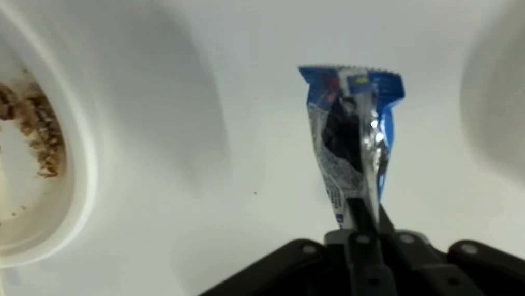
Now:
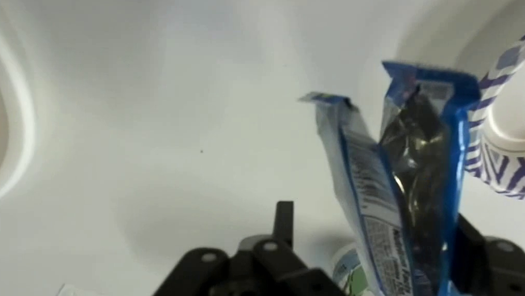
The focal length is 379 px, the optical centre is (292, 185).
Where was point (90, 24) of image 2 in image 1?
[147, 70]
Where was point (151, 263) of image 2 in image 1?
out of view
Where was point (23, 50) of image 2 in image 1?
[91, 100]
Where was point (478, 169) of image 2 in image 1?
out of view
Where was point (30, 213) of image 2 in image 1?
[96, 261]
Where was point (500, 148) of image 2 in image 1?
out of view
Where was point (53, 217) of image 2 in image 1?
[117, 266]
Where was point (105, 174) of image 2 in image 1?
[163, 221]
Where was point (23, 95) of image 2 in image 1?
[87, 140]
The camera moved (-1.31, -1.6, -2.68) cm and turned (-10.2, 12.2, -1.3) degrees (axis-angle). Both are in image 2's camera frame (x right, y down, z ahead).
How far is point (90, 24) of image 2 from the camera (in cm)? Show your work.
Match in image 1: (147, 70)
Lens distortion: small
Corrected for the turn = (147, 70) rotated by (10.2, -12.2, 1.3) degrees = (31, -34)
Disparity in x = 31 - 90 = -59 px
Pixels from centre = 31 - 292 = -261 px
Depth = (focal length * move right - pixels from centre * move ahead) / disparity = (379 * (-1.31) - (-261) * (-2.68)) / (-59) = (-496.49 - 699.48) / (-59) = -1195.97 / (-59) = 20.3 cm
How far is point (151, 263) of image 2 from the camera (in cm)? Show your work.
Match in image 1: out of view, so can't triangulate
Estimated depth ≈ 34.0 cm
